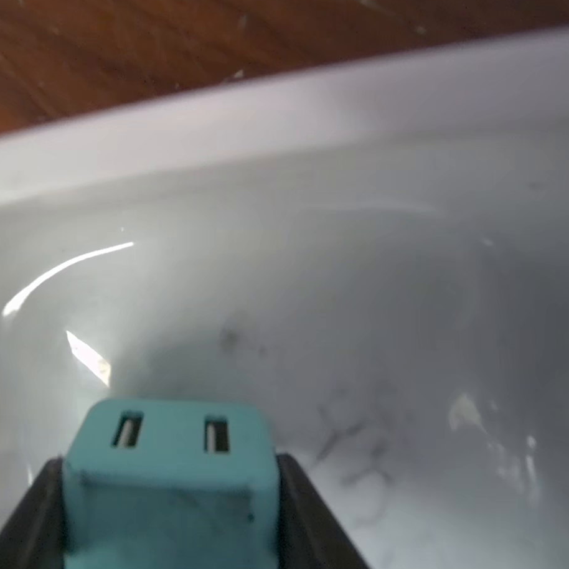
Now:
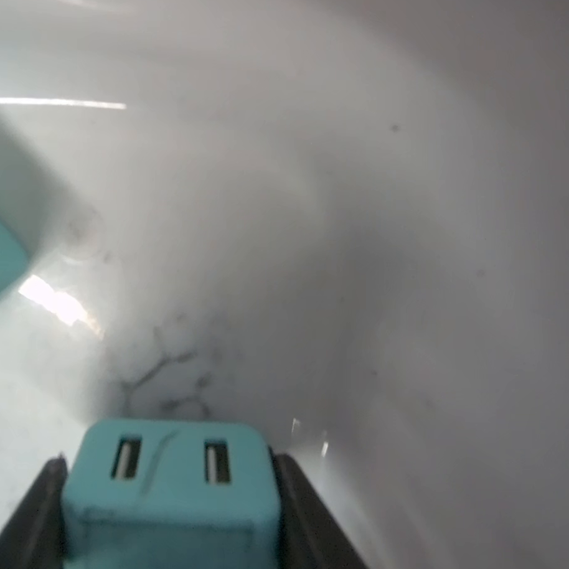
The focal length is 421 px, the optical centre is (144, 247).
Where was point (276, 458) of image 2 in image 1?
on the gripper
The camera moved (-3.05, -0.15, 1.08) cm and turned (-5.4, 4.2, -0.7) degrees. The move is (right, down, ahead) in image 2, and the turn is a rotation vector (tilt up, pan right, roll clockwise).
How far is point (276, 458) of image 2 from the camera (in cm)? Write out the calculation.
Match in image 1: it moves with the camera, so can't triangulate
Estimated depth ~ 7.9 cm
